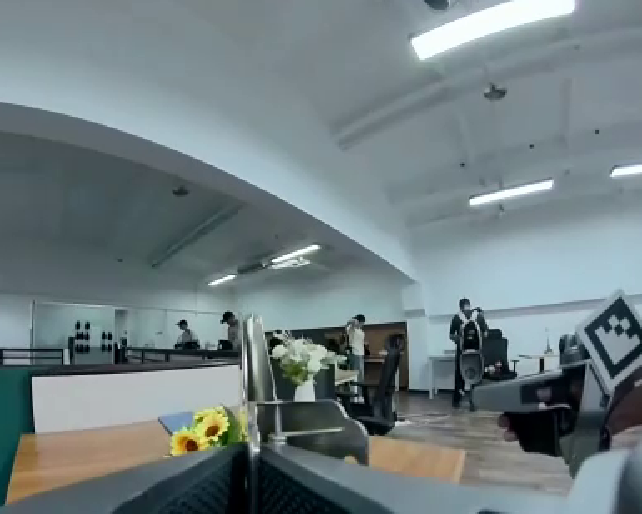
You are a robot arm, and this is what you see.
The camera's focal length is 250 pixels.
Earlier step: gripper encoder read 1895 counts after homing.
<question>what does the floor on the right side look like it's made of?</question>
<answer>It looks like wood or wood-effect planks.</answer>
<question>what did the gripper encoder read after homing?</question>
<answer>1895 counts</answer>
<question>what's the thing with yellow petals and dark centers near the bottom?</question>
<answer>It's a bunch of sunflowers, possibly artificial.</answer>
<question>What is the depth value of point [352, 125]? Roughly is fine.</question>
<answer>3.0 m</answer>
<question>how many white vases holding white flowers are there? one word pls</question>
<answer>One</answer>
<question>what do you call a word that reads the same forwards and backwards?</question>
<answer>It's called a palindrome.</answer>
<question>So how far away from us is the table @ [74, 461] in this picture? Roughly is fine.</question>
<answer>0.3 m</answer>
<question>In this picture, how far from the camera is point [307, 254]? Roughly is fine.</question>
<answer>5.4 m</answer>
